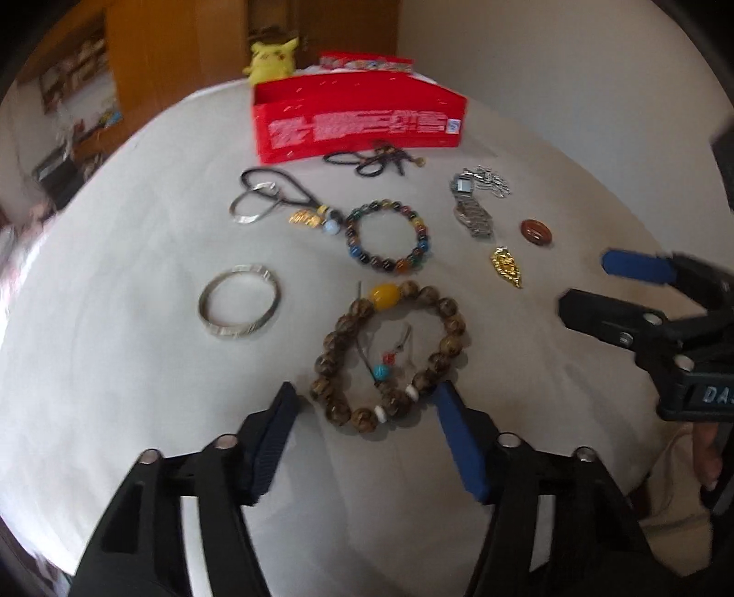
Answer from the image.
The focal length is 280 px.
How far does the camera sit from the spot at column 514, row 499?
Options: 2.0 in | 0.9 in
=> 2.0 in
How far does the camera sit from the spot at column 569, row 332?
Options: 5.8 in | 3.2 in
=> 5.8 in
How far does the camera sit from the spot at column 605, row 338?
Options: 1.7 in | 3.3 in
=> 3.3 in
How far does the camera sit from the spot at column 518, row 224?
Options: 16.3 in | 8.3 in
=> 8.3 in
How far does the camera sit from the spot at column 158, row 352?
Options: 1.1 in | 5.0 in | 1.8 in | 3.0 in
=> 5.0 in
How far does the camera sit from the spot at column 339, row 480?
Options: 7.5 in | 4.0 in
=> 4.0 in
